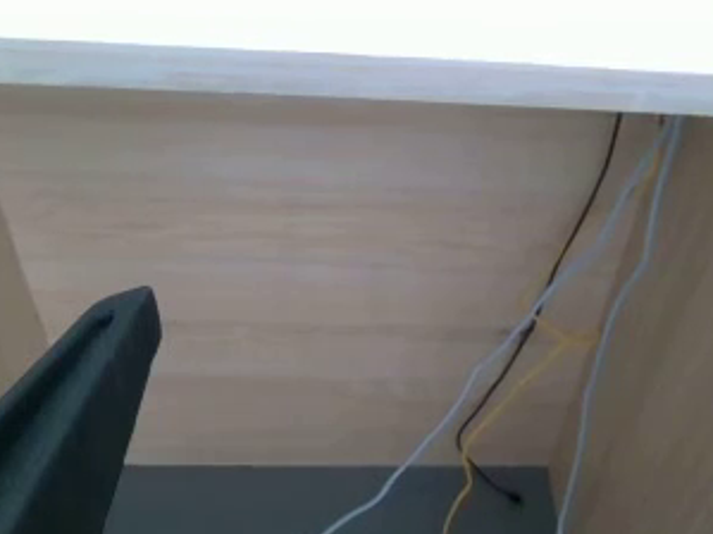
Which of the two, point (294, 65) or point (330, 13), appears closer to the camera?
point (294, 65)

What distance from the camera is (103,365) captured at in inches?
4.44

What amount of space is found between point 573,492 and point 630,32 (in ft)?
3.001

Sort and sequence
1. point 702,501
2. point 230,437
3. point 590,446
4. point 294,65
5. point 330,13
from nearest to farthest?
point 294,65, point 330,13, point 702,501, point 590,446, point 230,437

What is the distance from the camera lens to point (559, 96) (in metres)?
0.277

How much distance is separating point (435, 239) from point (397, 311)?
122 millimetres

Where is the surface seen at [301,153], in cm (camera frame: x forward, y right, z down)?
(87.7, -5.7, -11.9)

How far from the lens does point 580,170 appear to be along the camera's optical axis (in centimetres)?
88.5

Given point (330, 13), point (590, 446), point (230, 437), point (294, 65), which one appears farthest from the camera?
point (230, 437)

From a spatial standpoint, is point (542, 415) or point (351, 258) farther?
point (542, 415)

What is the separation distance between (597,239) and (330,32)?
71.0cm

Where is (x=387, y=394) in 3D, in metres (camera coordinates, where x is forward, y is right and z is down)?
(1.129, 0.046, 0.183)

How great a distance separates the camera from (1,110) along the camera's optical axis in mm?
852

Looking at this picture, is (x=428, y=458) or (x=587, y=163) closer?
(x=587, y=163)

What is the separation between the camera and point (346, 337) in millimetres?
1056

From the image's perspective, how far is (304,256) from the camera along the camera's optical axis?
3.172ft

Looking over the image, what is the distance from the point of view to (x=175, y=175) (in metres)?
0.896

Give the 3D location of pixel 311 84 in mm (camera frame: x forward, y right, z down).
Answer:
(271, -14, -59)

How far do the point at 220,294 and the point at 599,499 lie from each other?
0.550 m

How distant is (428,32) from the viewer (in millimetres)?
290

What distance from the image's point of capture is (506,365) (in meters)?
1.083

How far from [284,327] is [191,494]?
339 millimetres

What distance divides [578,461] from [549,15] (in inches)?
34.70
